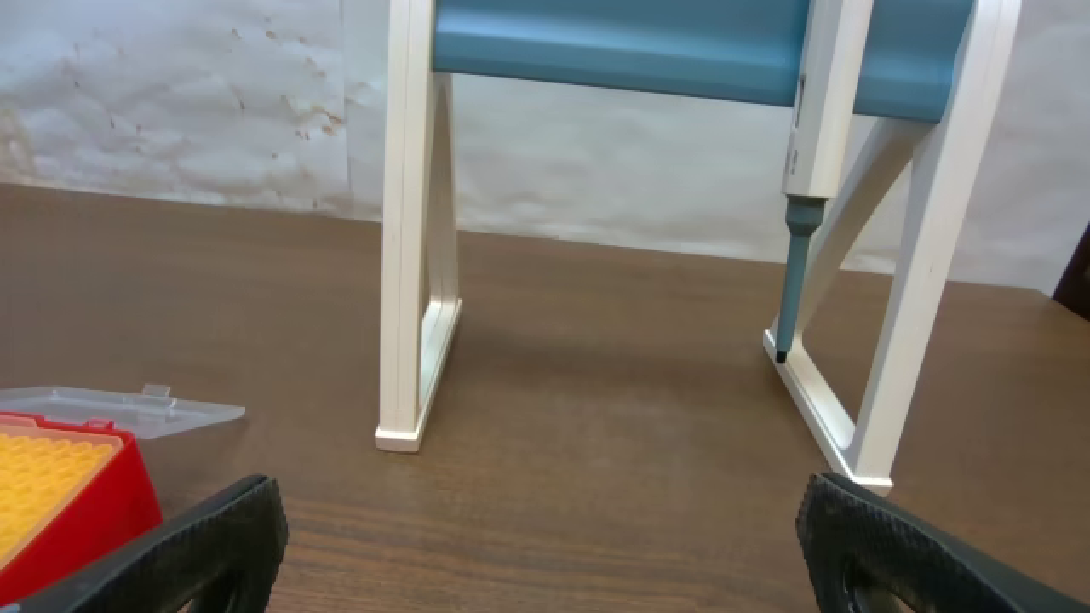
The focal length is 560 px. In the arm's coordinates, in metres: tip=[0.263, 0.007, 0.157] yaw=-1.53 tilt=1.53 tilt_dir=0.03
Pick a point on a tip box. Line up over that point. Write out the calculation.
Tip box: pixel (60, 486)
Going straight down, the gripper lands: below the picture
Error right in the picture ≈ -0.190 m
Error up in the picture ≈ 0.086 m
Picture right, in the arm's axes = (cos(yaw), sin(yaw)) = (cos(-1.53), sin(-1.53)) = (0.041, -0.999)
Picture up, in the arm's axes = (-sin(yaw), cos(yaw)) = (0.999, 0.041)
Move = error right * picture right + error up * picture up = -0.190 * (0.041, -0.999) + 0.086 * (0.999, 0.041) = (0.078, 0.193) m
Target = tip + move = (0.263, 0.007) + (0.078, 0.193) = (0.341, 0.200) m
Distance to move = sqrt(0.078^2 + 0.193^2) = 0.208 m
Lined up already (within 0.02 m)? 0.208 >= 0.02, so no
